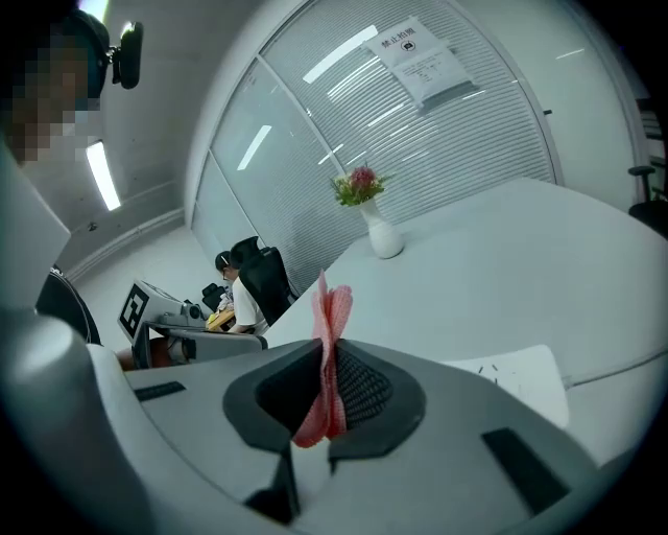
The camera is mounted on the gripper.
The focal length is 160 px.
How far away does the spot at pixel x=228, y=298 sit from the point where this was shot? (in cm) 153.9 cm
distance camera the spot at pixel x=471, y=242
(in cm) 31.2 cm
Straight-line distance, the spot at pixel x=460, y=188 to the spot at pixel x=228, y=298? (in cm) 214.8 cm
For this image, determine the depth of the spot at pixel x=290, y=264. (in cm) 159.9 cm
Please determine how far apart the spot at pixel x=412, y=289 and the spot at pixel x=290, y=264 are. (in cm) 141.5 cm
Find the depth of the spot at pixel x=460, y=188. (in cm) 61.6 cm
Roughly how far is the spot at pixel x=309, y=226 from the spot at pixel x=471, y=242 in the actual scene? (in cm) 108.5 cm
